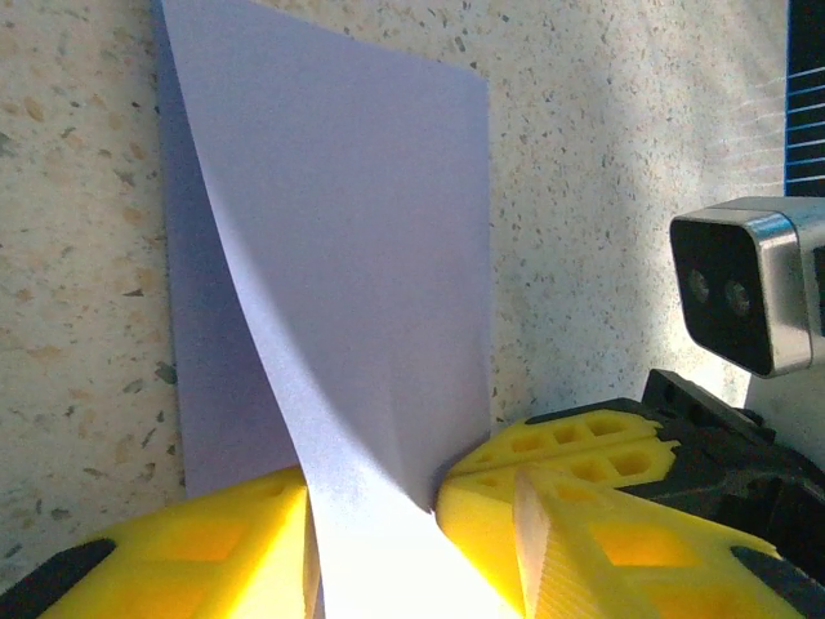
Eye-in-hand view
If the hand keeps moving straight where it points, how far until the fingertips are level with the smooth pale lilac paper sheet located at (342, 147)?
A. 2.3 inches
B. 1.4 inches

A. 2.3 inches

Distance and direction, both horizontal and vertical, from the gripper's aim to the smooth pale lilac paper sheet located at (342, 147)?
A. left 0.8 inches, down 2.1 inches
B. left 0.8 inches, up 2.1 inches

B. left 0.8 inches, up 2.1 inches

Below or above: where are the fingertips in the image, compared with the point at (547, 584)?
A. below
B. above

B. above

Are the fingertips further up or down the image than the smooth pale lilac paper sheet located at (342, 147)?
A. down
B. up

A. down

